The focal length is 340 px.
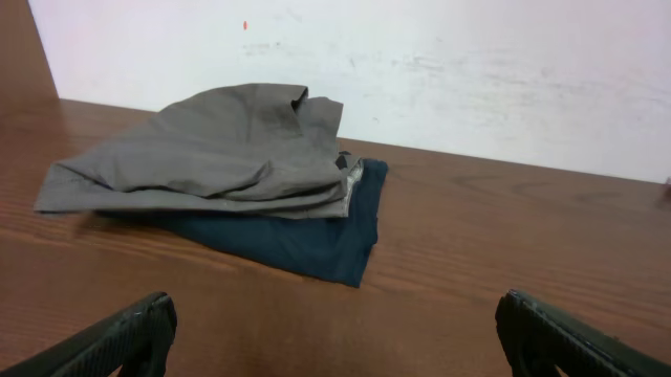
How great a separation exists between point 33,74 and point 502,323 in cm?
77.9

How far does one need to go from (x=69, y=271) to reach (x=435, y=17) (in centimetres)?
55.5

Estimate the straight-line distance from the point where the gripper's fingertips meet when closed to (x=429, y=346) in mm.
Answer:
218

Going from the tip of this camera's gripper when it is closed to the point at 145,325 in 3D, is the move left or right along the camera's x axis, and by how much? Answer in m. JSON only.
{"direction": "left", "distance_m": 0.046}

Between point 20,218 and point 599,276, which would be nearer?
point 20,218

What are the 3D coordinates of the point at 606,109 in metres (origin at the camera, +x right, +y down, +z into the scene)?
(0.450, -0.134, 0.565)

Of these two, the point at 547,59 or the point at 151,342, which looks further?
the point at 547,59

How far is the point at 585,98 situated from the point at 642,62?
0.086 m

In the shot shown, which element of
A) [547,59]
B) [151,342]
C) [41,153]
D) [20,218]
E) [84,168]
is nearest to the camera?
[151,342]

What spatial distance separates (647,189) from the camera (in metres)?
0.596

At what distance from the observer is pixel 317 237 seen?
306 mm

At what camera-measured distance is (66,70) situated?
604mm

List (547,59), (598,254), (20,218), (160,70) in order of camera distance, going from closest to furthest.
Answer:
(20,218) < (598,254) < (547,59) < (160,70)

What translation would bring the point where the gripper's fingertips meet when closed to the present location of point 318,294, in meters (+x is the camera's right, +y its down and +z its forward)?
(-0.017, 0.062, 0.213)

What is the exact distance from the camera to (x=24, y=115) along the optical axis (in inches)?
21.35

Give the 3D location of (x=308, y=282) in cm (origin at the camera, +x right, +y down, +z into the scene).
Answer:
(-2.8, 8.7, 31.9)

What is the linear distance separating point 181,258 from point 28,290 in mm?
115

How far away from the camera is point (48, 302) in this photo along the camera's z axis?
266 millimetres

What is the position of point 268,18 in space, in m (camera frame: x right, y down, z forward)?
(-0.110, -0.270, 0.535)

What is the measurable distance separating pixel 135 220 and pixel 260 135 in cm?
16.8

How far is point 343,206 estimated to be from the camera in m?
0.318

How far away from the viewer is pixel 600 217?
488mm

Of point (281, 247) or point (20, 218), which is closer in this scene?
point (281, 247)

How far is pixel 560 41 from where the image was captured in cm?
51.8

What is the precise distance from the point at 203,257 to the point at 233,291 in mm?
54

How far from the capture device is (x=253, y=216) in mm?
306

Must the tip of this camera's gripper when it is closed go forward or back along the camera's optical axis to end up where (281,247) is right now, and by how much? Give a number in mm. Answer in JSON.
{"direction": "forward", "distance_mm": 208}
